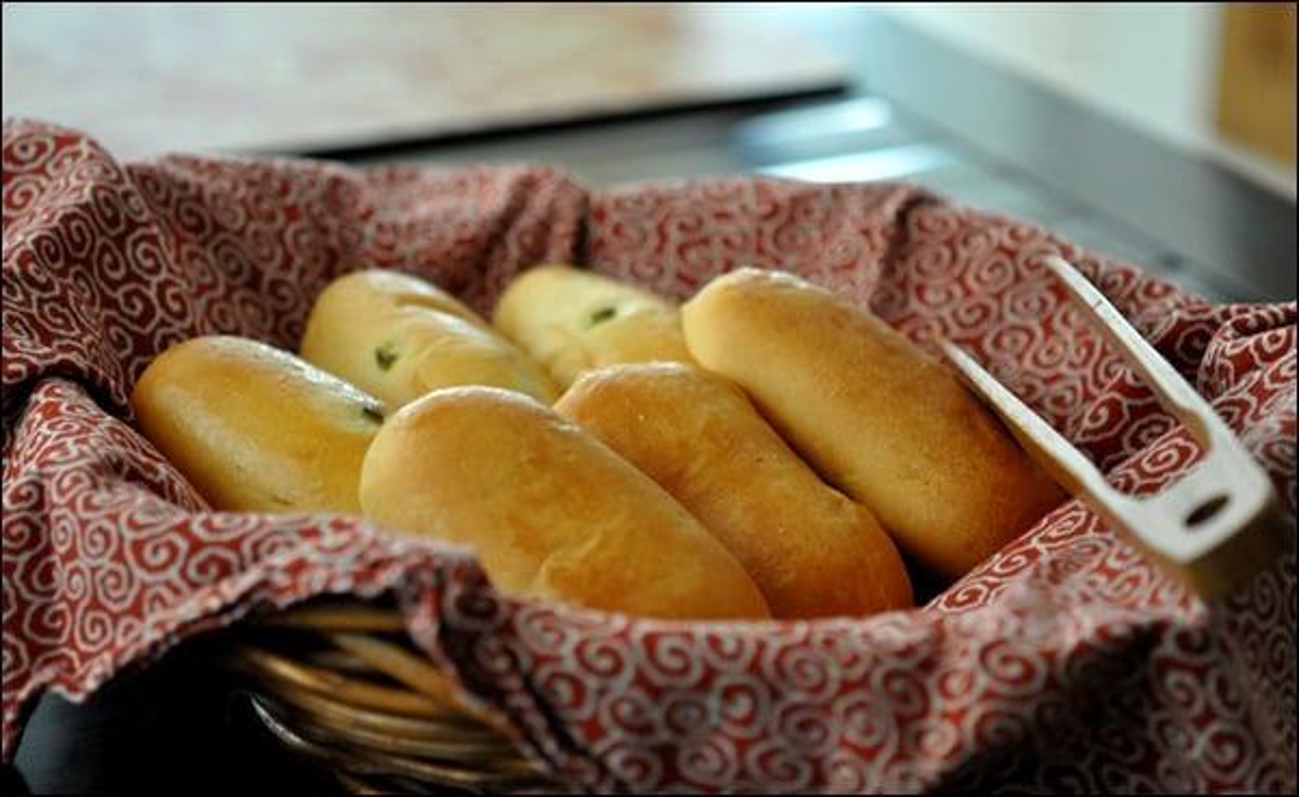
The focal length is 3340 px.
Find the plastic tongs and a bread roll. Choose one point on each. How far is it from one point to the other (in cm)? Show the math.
Plastic tongs: at (1189, 507), depth ≈ 83.5 cm
Bread roll: at (548, 510), depth ≈ 92.1 cm
Difference in the image plane ≈ 16.3 cm
Depth difference = 92.1 − 83.5 = 8.6 cm
Total distance = √(difference in the image plane² + depth difference²) = √(16.3² + 8.6²) = 18.4 cm
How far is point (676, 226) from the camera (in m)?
1.191
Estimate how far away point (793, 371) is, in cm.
103.2
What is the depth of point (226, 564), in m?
0.875
